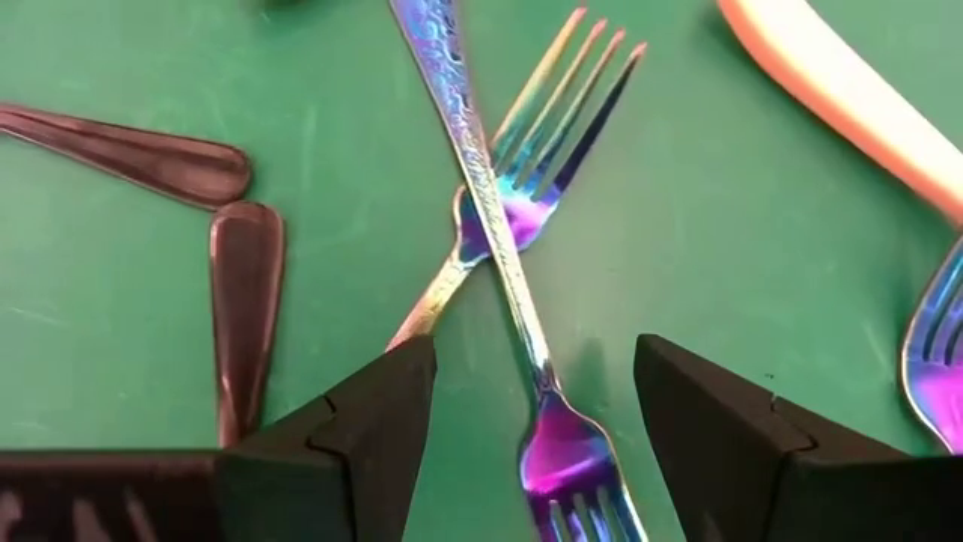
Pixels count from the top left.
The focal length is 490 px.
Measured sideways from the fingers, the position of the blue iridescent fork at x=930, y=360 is 119 mm right.
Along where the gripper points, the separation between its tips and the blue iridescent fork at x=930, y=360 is 26 mm.
